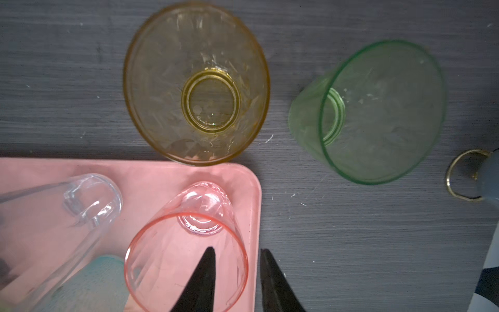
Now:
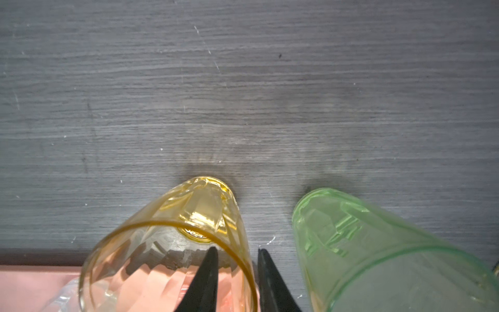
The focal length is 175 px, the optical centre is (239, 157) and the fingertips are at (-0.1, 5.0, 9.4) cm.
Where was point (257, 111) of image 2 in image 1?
[260, 11]
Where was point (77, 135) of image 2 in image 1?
[94, 23]
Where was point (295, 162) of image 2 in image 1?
[291, 62]
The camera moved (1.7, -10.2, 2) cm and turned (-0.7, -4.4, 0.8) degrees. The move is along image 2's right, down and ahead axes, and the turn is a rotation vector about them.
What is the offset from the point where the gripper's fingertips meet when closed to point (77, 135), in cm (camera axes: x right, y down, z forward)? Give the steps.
In image 1: (94, 23)
Lens distortion: small, but non-square pixels can throw off triangulation
Depth ~ 15.7 cm
Right of the camera = (x - centre x) * depth / focal length = (77 - 239) * 15.7 / 175 = -14.5 cm
Down from the camera = (y - centre y) * depth / focal length = (135 - 157) * 15.7 / 175 = -2.0 cm
Offset = (right, down, depth) - fingertips = (-14.5, -2.0, 15.7) - (-0.1, 5.0, 9.4) = (-14.4, -7.0, 6.3) cm
Between the fingers? no
